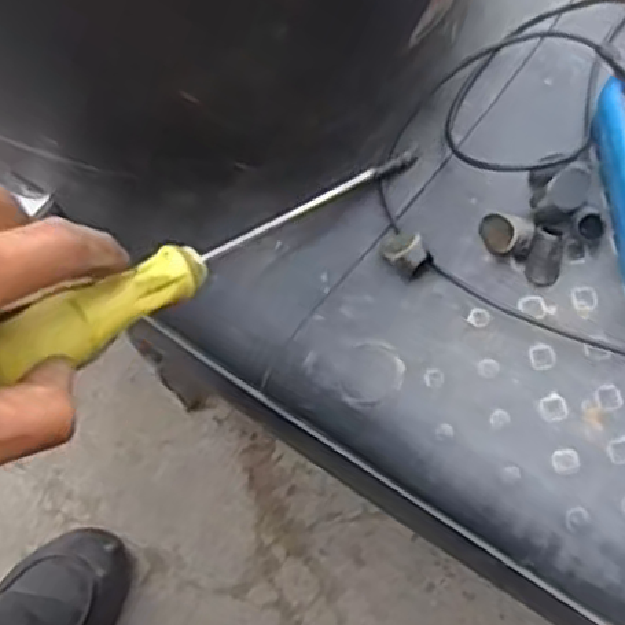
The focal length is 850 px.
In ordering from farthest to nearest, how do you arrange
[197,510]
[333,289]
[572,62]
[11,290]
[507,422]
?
[197,510]
[572,62]
[333,289]
[507,422]
[11,290]

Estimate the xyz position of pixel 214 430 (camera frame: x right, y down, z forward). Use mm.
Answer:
(-89, 113, 801)

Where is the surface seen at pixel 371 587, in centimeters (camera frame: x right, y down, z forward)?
(5.0, 23.5, 70.3)

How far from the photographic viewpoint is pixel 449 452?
407 mm

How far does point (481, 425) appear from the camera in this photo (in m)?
0.407

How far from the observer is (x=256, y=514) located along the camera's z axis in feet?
2.469

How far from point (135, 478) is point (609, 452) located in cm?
50.3

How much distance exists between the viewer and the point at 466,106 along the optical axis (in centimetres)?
48.4

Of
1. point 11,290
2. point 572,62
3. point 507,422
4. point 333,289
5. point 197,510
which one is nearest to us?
point 11,290

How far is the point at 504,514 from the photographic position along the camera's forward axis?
39.6 centimetres

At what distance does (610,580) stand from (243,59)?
27.4cm

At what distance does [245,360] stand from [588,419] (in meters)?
0.176

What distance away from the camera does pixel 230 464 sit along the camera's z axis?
780mm

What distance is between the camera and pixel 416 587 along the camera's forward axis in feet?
2.297

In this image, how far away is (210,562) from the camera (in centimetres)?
73.4

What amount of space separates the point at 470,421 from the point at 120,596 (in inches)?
16.94

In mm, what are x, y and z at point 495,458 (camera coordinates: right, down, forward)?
(88, 71, 400)

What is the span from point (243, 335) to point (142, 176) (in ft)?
0.295

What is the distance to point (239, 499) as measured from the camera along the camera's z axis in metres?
0.760

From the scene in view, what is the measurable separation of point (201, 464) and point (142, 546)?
88mm

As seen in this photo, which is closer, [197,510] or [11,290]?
[11,290]

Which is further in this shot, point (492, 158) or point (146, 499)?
point (146, 499)

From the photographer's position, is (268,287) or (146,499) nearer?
(268,287)
